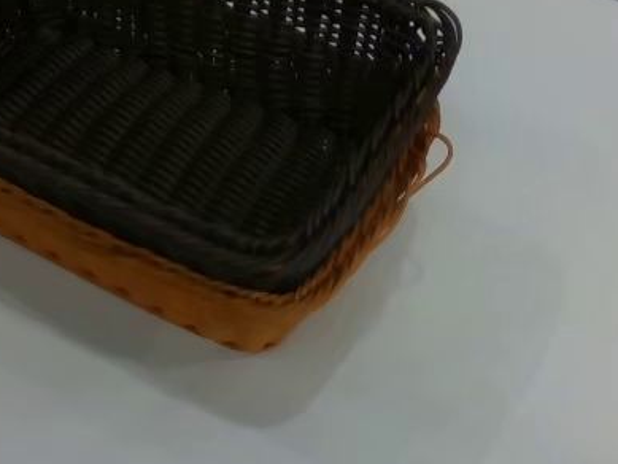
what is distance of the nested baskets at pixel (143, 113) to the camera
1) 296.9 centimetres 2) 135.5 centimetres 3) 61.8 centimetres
3) 61.8 centimetres
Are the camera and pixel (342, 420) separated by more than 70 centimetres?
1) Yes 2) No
2) No
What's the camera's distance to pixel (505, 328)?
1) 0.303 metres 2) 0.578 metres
2) 0.578 metres
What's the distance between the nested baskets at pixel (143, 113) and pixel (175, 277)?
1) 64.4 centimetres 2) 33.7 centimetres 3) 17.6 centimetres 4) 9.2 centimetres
3) 17.6 centimetres
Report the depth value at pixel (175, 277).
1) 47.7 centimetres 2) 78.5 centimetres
1) 47.7 centimetres
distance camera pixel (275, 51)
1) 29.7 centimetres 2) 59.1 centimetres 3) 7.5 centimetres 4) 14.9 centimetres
2) 59.1 centimetres
